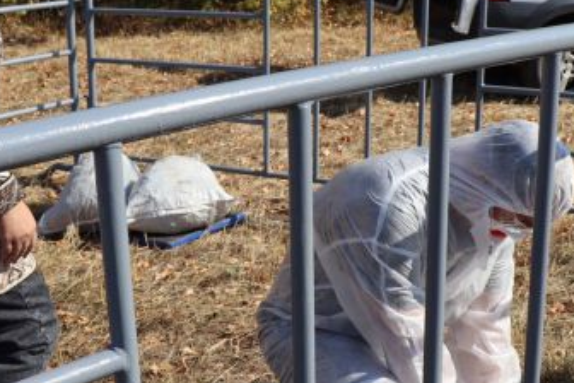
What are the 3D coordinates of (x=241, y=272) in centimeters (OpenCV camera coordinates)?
(-20, 36, 477)

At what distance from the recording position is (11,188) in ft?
7.42

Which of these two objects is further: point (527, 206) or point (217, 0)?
point (217, 0)

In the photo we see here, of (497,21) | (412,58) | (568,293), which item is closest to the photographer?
(412,58)

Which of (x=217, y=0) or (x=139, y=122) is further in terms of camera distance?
(x=217, y=0)

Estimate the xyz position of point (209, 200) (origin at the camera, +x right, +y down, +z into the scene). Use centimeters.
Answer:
(-37, 5, 521)

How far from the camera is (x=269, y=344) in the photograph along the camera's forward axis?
294 cm

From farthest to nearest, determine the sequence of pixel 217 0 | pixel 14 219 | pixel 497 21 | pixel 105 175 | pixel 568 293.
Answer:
pixel 217 0 → pixel 497 21 → pixel 568 293 → pixel 14 219 → pixel 105 175

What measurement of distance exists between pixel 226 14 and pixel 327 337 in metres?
3.46

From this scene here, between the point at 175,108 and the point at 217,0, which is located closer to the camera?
the point at 175,108

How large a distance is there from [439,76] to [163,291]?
3023 millimetres

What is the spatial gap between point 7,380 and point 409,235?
97cm

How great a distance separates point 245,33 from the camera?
11.6m

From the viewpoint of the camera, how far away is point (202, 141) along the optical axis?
7140 mm

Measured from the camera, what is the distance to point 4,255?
2.33 metres

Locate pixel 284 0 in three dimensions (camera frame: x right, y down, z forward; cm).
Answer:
(-3, -211, 1222)

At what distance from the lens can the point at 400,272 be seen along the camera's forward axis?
2543mm

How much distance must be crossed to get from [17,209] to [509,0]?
6289mm

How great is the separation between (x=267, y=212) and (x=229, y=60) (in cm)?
445

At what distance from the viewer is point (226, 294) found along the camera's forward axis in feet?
14.8

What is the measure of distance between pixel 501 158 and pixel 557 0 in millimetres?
5931

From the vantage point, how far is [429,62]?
1.69 m

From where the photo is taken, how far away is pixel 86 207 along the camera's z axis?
17.0 ft
